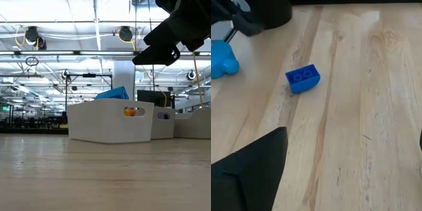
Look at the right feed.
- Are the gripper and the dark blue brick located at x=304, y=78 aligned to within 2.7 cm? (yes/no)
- No.
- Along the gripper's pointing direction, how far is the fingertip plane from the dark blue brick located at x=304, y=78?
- The dark blue brick located at x=304, y=78 is 215 mm ahead.
